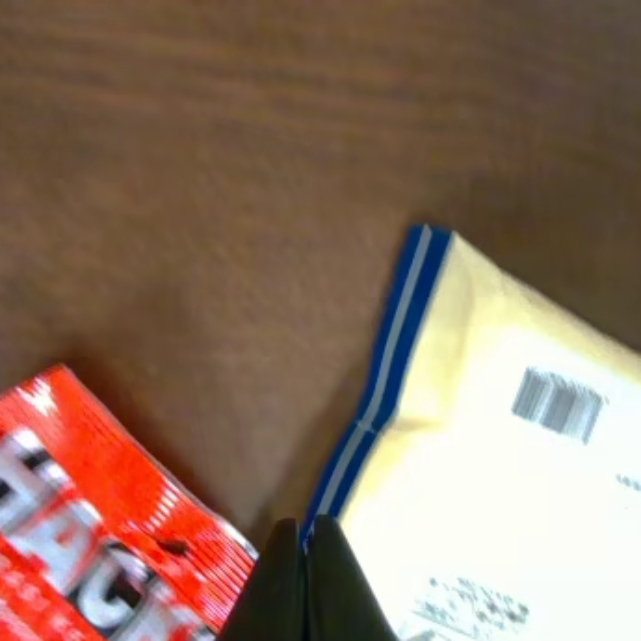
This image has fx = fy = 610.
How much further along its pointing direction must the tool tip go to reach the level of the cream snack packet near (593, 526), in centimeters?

7.6 centimeters

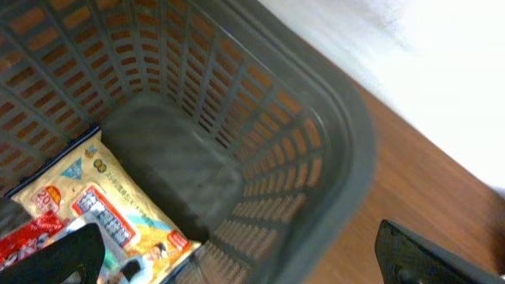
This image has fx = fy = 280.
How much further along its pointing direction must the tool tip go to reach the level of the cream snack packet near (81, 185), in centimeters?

22.6 centimeters

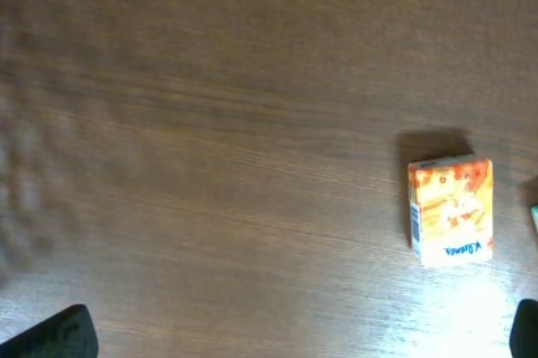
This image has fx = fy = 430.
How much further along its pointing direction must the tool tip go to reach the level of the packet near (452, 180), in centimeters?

19.3 centimeters

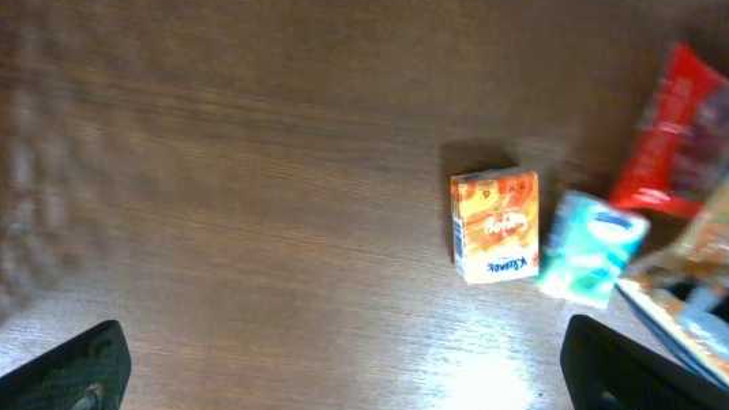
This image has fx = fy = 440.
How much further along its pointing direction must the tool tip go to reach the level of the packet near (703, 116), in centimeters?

20.3 centimeters

